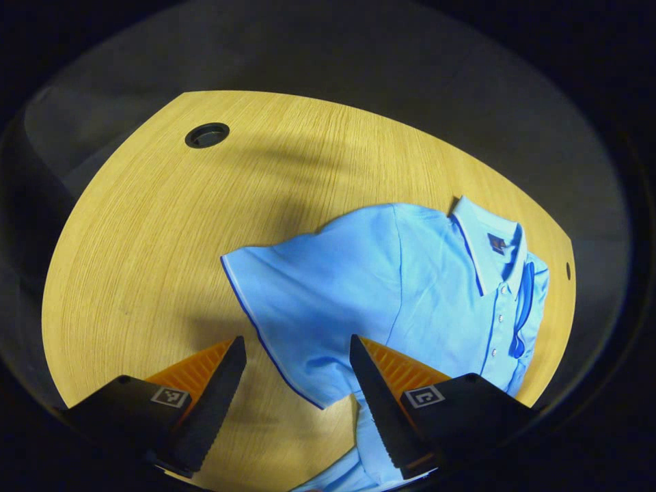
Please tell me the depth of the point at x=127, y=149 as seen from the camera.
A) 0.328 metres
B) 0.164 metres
B
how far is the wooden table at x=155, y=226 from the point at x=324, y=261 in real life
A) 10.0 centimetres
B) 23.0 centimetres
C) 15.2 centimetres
C
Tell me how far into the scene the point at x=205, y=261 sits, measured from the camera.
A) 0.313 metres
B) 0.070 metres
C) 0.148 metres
C
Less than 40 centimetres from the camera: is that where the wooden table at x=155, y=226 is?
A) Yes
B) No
A
